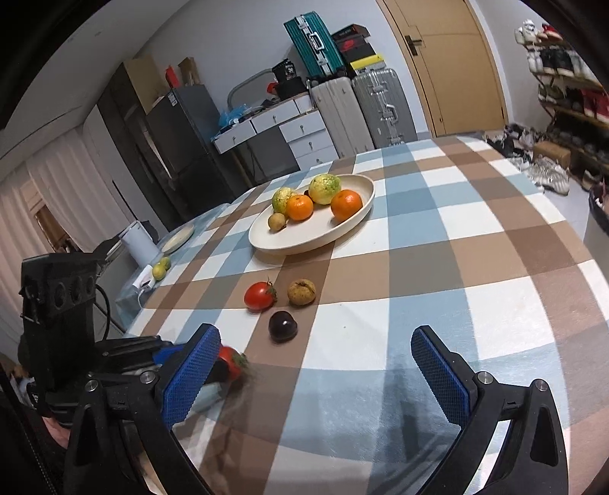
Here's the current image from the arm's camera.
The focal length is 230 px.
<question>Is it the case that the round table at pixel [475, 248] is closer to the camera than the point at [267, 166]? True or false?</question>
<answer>true</answer>
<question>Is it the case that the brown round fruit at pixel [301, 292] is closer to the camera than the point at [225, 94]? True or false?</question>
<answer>true</answer>
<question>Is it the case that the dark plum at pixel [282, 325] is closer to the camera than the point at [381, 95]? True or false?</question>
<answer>true</answer>
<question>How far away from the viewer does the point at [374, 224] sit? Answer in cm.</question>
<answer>Depth: 28.8 centimetres.</answer>
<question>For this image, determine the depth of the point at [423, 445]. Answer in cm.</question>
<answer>About 9.6 centimetres from the camera.</answer>
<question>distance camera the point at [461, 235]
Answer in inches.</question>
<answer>Roughly 8.3 inches from the viewpoint.</answer>
